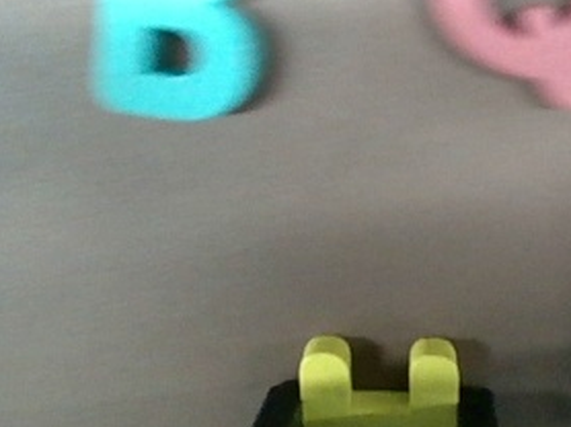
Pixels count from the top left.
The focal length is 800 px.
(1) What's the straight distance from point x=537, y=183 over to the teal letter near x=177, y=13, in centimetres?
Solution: 6.8 cm.
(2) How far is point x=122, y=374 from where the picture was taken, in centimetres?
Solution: 16.4 cm.
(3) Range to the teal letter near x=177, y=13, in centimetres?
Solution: 13.1 cm.
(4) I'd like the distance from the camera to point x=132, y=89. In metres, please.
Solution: 0.137 m.
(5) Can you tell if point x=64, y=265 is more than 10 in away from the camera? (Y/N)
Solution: N.
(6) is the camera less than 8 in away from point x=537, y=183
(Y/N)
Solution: Y.
